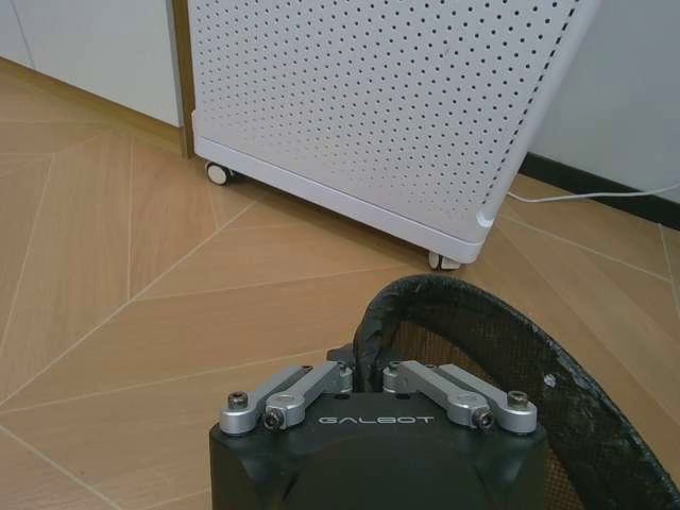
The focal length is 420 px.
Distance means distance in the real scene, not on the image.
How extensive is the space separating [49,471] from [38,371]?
5.11 inches

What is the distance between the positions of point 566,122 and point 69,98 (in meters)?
1.18

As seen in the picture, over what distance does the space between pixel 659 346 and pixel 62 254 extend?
98.5cm

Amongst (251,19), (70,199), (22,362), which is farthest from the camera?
(70,199)

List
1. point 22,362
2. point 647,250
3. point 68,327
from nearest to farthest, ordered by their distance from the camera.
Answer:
1. point 22,362
2. point 68,327
3. point 647,250

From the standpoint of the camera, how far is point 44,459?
43.4cm

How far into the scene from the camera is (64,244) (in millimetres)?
658

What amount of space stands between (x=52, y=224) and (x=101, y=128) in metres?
0.34

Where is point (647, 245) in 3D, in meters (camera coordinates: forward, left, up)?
(0.929, -0.684, 0.032)

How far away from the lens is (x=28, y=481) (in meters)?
0.42

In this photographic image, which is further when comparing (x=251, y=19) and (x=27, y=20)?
(x=27, y=20)

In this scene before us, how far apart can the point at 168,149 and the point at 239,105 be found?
28.8 cm

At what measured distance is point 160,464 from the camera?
448mm

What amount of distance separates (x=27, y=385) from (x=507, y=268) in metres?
0.76

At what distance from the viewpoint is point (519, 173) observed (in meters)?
1.08

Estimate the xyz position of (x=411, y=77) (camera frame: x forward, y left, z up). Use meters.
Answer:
(0.556, -0.093, 0.244)

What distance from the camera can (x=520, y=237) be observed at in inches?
34.54

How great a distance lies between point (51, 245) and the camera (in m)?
0.65

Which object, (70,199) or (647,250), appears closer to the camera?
(70,199)

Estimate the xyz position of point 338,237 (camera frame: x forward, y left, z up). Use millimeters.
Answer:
(781, 6, 43)

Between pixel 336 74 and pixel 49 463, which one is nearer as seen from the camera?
pixel 49 463

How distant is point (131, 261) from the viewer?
654 millimetres

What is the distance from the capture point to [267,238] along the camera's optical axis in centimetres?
74.7
